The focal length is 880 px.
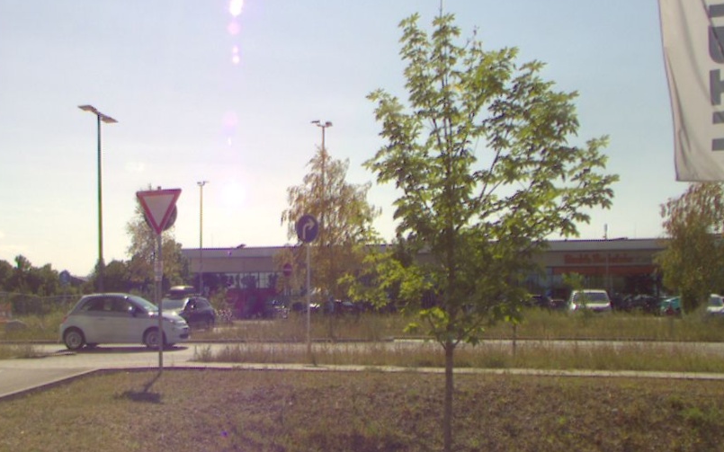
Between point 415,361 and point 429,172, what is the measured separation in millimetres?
7647

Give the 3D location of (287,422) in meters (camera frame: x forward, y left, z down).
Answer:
(11.55, 0.99, 2.50)

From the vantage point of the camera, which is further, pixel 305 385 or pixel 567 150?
pixel 305 385

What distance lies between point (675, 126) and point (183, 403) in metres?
6.64

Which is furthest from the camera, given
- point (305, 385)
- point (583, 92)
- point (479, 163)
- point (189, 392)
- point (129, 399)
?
point (305, 385)

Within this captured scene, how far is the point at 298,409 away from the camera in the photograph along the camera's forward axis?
12.0 meters

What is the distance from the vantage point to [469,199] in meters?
9.81

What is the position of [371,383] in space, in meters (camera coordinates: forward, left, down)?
(12.83, -0.13, 2.18)

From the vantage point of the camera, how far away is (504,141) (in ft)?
29.0

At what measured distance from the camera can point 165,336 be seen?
922 inches

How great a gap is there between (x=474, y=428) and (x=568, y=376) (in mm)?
2330

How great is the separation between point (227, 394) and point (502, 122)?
566 cm

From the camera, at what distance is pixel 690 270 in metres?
36.7

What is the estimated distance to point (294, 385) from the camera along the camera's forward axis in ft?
41.7

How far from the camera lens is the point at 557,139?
821 cm

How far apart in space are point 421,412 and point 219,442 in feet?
9.95

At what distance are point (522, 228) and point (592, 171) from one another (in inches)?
32.0

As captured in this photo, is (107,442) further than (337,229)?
No

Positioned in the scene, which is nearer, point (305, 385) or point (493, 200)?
point (493, 200)

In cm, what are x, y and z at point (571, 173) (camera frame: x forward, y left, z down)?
(856, -187, -44)

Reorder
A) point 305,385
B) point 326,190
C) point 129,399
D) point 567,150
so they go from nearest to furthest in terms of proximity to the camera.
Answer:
point 567,150, point 129,399, point 305,385, point 326,190

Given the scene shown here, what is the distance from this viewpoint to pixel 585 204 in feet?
28.7

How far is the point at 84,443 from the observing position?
8.42 m
